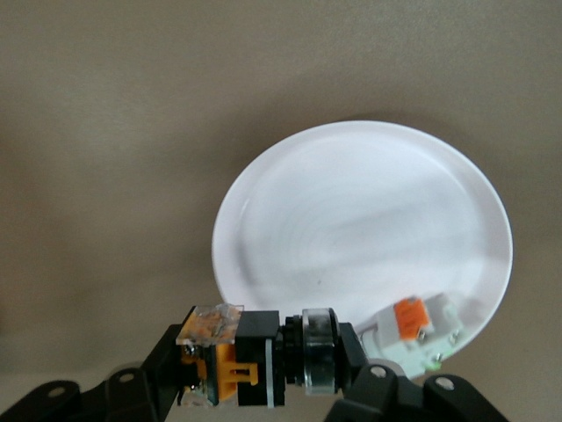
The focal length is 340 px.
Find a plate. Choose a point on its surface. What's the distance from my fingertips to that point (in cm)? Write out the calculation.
Where the fingertips would meet: at (260, 336), depth ≈ 16.4 cm
Plate: at (356, 217), depth ≈ 22.0 cm
Ahead = object depth − fingertip depth = 22.0 − 16.4 = 5.6 cm
Right of the fingertips ≈ 5.8 cm
Down from the fingertips ≈ -5.6 cm
Total distance = √(ahead² + right² + down²) = √(5.6² + 5.8² + (-5.6)²) = 9.8 cm
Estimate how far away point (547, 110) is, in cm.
18.3
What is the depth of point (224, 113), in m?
0.213
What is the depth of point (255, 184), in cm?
21.5
